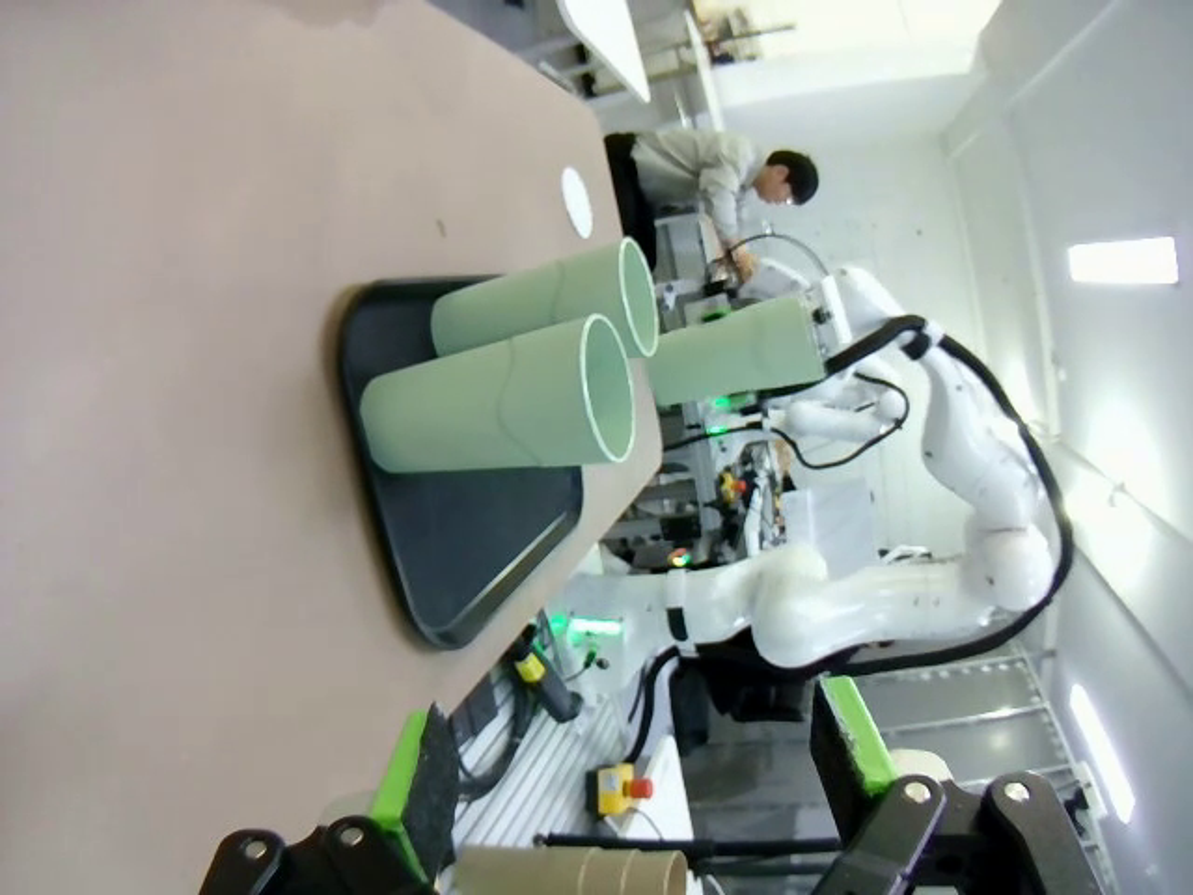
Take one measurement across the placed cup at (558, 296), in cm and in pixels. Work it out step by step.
Real size ≈ 15.7 cm
Edge pixels: (446, 295), (653, 297)
Size in pixels = √((653 - 446)² + (297 - 295)²) = 207 px
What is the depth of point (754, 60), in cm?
360.1
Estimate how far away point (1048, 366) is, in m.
3.409
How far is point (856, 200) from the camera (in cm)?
470.5
